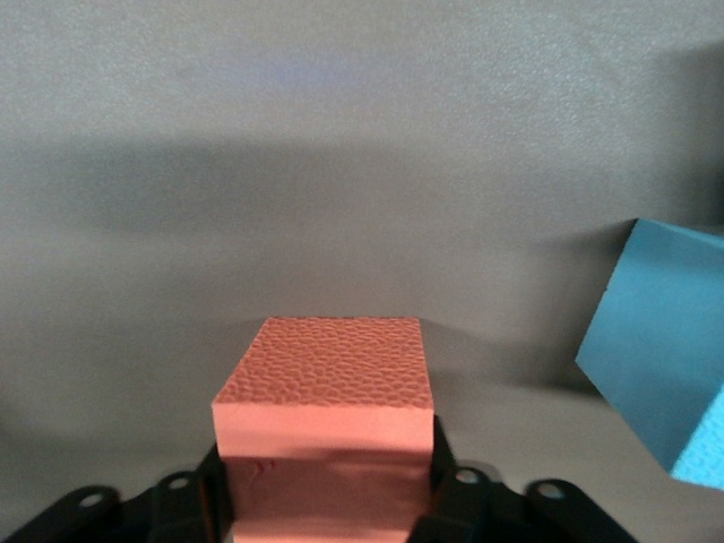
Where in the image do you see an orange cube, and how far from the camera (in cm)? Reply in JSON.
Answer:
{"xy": [325, 390], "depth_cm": 11.8}

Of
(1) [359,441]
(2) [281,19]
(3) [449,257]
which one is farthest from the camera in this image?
(3) [449,257]

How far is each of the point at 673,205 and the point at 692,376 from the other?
6.6cm

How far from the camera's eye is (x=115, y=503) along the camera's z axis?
107 mm

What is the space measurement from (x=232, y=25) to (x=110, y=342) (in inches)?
5.11

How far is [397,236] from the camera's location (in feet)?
0.52

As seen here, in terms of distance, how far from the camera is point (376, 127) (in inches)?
5.78

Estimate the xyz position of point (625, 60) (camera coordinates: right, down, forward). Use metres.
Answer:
(0.082, -0.067, 0.137)

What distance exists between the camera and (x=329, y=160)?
0.495ft

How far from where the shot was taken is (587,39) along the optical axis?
13.5cm

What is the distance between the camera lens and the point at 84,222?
6.38 inches

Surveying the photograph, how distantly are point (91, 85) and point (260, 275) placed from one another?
8.6 centimetres

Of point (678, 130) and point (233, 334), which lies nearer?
point (678, 130)

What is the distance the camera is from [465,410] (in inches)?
7.07

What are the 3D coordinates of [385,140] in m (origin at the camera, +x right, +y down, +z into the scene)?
(0.007, -0.045, 0.148)

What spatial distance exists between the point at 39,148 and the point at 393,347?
0.14m

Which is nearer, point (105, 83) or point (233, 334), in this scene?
point (105, 83)

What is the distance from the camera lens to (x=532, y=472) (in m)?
0.19
